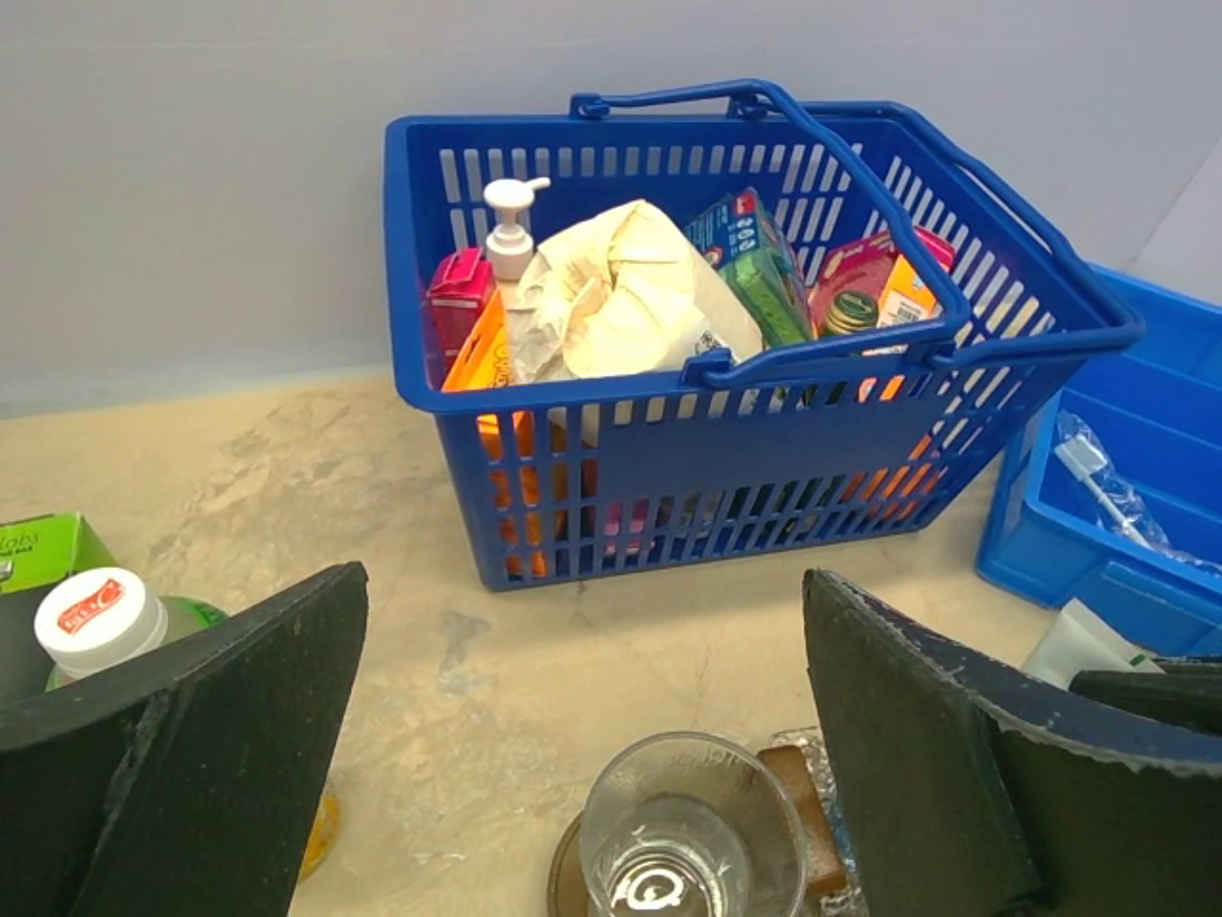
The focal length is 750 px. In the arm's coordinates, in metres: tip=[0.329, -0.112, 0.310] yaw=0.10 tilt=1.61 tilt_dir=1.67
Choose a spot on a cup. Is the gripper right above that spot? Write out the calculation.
Cup: at (694, 831)
Going straight down, the gripper lands: below the image
Offset right in the image ≈ 0.054 m
Offset up in the image ≈ 0.019 m
Image right, in the arm's axes = (cos(yaw), sin(yaw)) = (cos(0.10), sin(0.10)) = (0.995, 0.100)
Image up, in the arm's axes = (-sin(yaw), cos(yaw)) = (-0.100, 0.995)
Move = offset right · image right + offset up · image up = 0.054 · (0.995, 0.100) + 0.019 · (-0.100, 0.995) = (0.052, 0.024) m
New position = tip + move = (0.329, -0.112) + (0.052, 0.024) = (0.381, -0.088) m
Distance to move = √(0.052² + 0.024²) = 0.057 m
Lined up (within 0.02 m)? 0.057 ≥ 0.02, so no
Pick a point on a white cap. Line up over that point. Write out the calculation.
White cap: at (100, 619)
Going straight down, the gripper lands: below the image
Offset right in the image ≈ -0.138 m
Offset up in the image ≈ 0.032 m
Image right, in the arm's axes = (cos(yaw), sin(yaw)) = (cos(0.10), sin(0.10)) = (0.995, 0.100)
Image up, in the arm's axes = (-sin(yaw), cos(yaw)) = (-0.100, 0.995)
Move = offset right · image right + offset up · image up = -0.138 · (0.995, 0.100) + 0.032 · (-0.100, 0.995) = (-0.141, 0.018) m
New position = tip + move = (0.329, -0.112) + (-0.141, 0.018) = (0.188, -0.094) m
Distance to move = √((-0.141)² + 0.018²) = 0.142 m
Already lined up (within 0.02 m)? 0.142 ≥ 0.02, so no
